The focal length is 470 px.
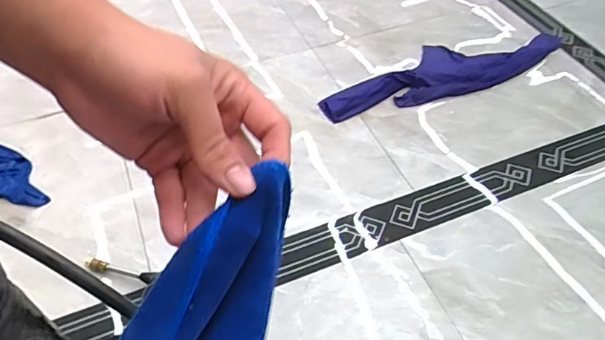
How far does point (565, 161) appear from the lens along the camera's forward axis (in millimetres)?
1115

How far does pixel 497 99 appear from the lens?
4.152ft

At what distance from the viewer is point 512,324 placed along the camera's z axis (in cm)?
86.7

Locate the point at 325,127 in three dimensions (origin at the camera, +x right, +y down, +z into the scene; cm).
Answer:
(5.7, -10.8, 119.3)

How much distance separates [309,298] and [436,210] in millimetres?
339

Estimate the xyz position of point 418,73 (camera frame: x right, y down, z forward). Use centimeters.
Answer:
(31.0, -26.0, 126.4)

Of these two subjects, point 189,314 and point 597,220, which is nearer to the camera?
point 189,314

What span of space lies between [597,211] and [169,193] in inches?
42.07

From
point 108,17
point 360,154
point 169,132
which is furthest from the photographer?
point 360,154

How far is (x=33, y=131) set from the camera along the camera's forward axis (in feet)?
3.925

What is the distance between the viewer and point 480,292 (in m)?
0.901

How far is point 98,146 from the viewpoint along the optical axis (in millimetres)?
1146

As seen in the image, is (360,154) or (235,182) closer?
(235,182)

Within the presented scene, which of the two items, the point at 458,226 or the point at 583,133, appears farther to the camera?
the point at 583,133

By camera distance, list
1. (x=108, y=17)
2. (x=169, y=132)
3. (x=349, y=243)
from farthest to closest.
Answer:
(x=349, y=243) > (x=169, y=132) > (x=108, y=17)

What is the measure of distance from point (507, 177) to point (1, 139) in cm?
121.4

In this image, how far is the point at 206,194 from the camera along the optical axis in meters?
0.269

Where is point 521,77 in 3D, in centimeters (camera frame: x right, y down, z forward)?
(60.7, -25.6, 130.7)

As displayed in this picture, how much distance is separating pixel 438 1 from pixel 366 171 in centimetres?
70.0

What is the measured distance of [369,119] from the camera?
121.8 cm

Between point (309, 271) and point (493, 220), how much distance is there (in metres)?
0.411

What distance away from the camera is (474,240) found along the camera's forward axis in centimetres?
97.8

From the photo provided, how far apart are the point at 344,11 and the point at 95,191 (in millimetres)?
939
